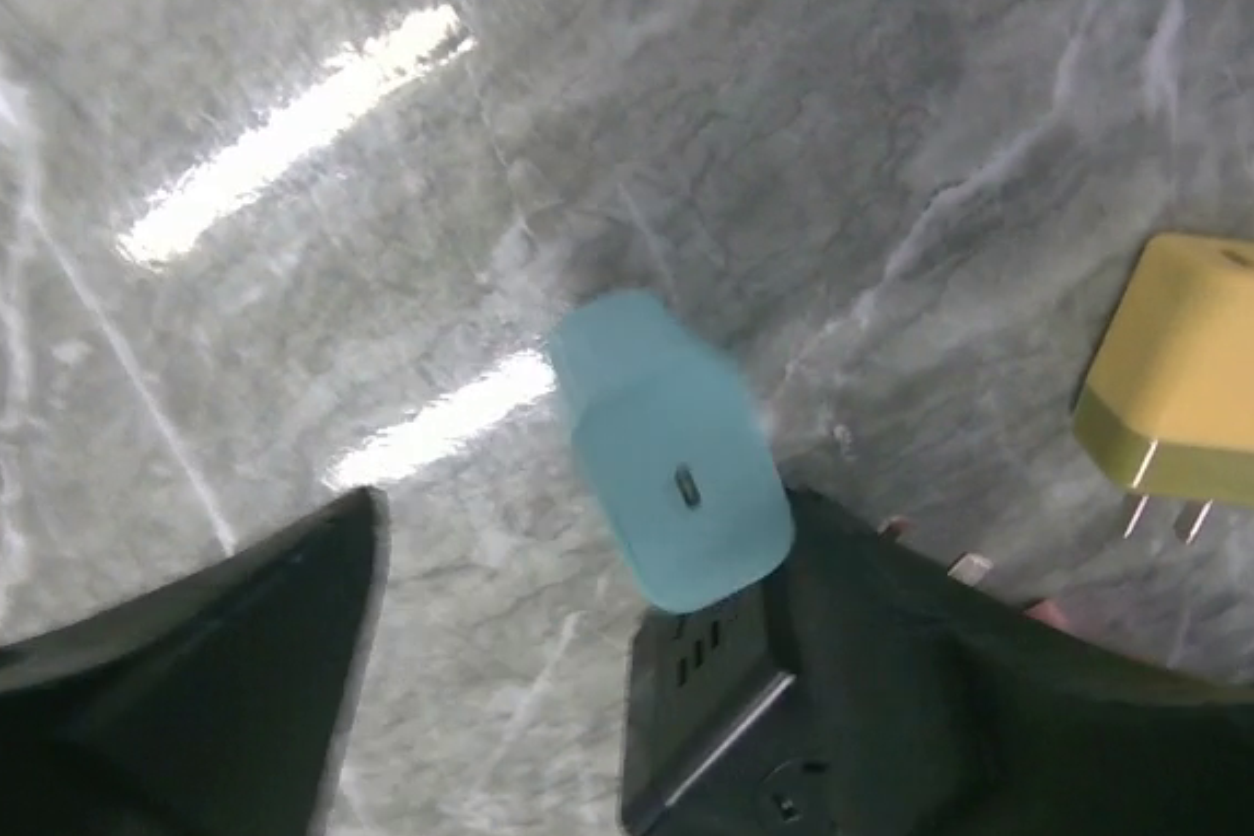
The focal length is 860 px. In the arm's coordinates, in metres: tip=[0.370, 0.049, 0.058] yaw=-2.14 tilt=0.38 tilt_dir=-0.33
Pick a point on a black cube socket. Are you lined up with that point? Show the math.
Black cube socket: pixel (751, 760)
Going straight down, the gripper lands at: (611, 388)
Offset right in the image ≈ 0.033 m
Offset up in the image ≈ -0.046 m
Image right, in the arm's axes = (cos(yaw), sin(yaw)) = (cos(-2.14), sin(-2.14)) = (-0.539, -0.842)
Image up, in the arm's axes = (-sin(yaw), cos(yaw)) = (0.842, -0.539)
Move = offset right × image right + offset up × image up = 0.033 × (-0.539, -0.842) + (-0.046) × (0.842, -0.539) = (-0.057, -0.003) m
Goal = tip + move = (0.370, 0.049) + (-0.057, -0.003) = (0.313, 0.046) m
Length of the move = √((-0.057)² + (-0.003)²) = 0.057 m
Lined up (within 0.02 m)? 0.057 ≥ 0.02, so no
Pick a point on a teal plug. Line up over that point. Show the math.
Teal plug: pixel (668, 451)
Going straight down, the gripper lands at: (611, 388)
Offset right in the image ≈ 0.015 m
Offset up in the image ≈ 0.024 m (as if seen from straight overhead; perspective puts the point's pixel below the landing spot)
Image right, in the arm's axes = (cos(yaw), sin(yaw)) = (cos(-2.14), sin(-2.14)) = (-0.539, -0.842)
Image up, in the arm's axes = (-sin(yaw), cos(yaw)) = (0.842, -0.539)
Move = offset right × image right + offset up × image up = 0.015 × (-0.539, -0.842) + 0.024 × (0.842, -0.539) = (0.012, -0.026) m
Goal = tip + move = (0.370, 0.049) + (0.012, -0.026) = (0.382, 0.023) m
Length of the move = √(0.012² + (-0.026)²) = 0.029 m
Lined up before the move (within 0.02 m)? 0.029 ≥ 0.02, so no
